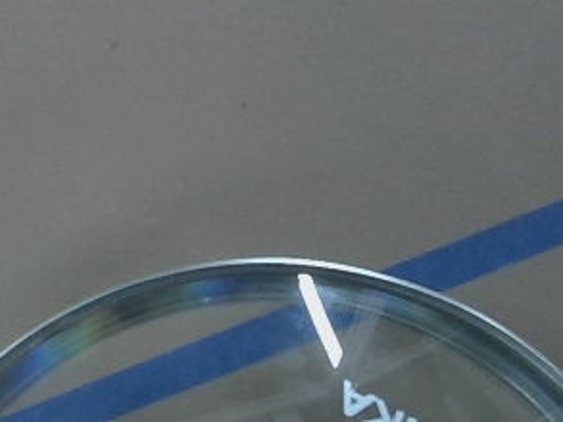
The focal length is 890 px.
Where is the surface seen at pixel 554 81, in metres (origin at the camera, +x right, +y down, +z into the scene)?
(0.066, -0.031, 0.225)

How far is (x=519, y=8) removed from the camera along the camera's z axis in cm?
22.8

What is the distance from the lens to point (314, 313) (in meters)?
0.212

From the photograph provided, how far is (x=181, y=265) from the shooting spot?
0.712ft

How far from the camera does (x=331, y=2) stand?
0.751ft

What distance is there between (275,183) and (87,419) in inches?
2.89

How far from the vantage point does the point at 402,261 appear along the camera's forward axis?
0.217 m

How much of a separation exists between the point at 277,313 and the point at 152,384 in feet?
0.113

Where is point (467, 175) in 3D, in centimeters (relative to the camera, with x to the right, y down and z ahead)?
(4.5, -0.8, 22.1)

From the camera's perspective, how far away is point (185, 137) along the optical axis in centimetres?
22.3

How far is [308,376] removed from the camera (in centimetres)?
21.0

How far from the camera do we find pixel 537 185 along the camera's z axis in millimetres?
220

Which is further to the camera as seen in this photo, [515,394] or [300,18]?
[300,18]

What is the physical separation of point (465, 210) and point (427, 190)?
1.0 centimetres

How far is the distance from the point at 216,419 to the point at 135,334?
0.028 meters

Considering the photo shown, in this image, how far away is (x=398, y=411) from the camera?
20.8 centimetres

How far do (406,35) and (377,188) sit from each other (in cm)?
3.9

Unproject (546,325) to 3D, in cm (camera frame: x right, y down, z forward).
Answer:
(6.2, 2.7, 21.4)
